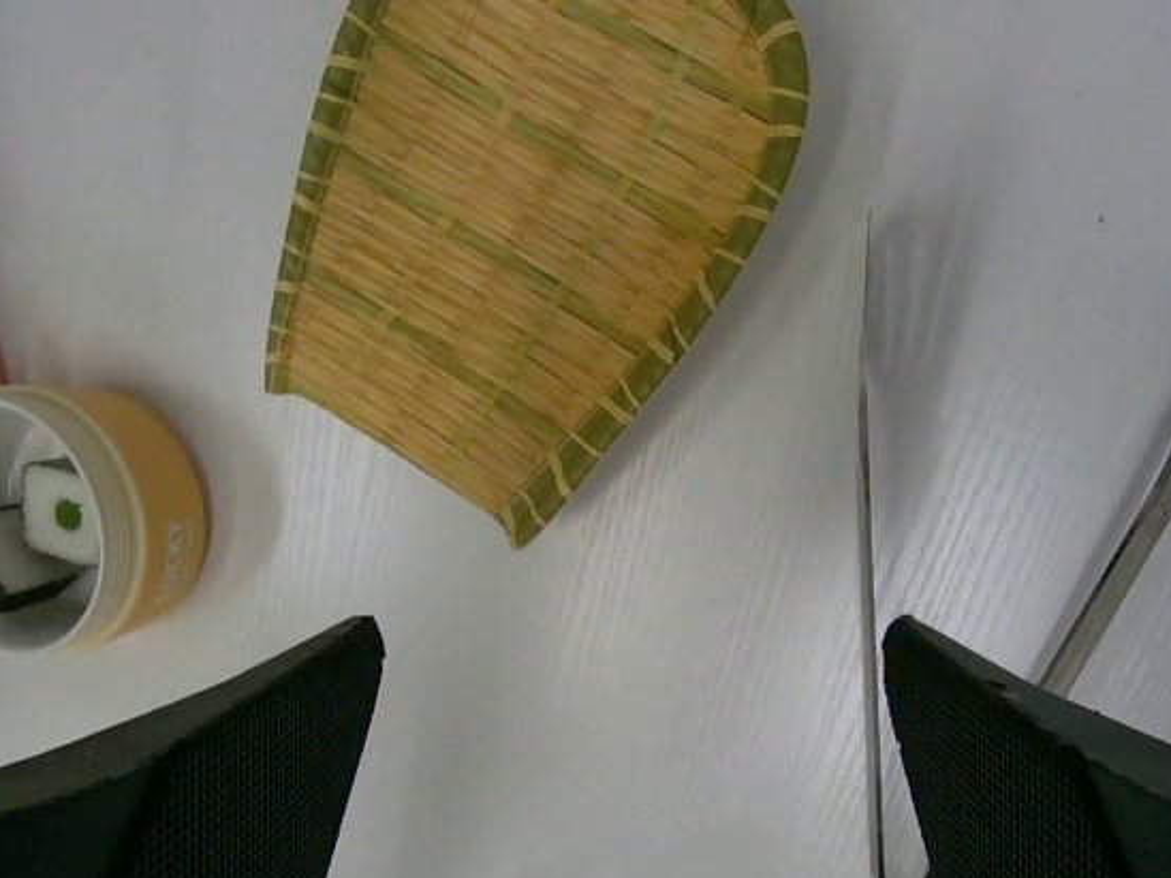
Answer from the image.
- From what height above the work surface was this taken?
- 31.8 cm
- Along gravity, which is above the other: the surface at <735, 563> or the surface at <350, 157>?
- the surface at <350, 157>
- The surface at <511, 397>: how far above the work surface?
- 2.2 cm
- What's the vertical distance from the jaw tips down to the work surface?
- 18.0 cm
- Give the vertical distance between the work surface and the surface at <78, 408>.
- 3.9 cm
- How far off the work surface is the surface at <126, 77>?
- 0.0 cm
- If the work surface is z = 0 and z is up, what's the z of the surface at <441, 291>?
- 1.5 cm
